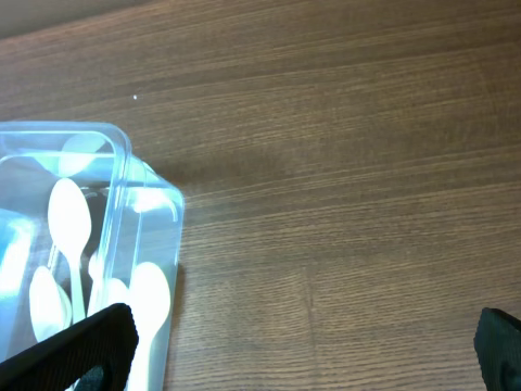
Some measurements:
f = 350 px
### How far back from the lens is the container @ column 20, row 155 in centimetres?
roughly 24.0 cm

### Left or right of the claw is the container?
left

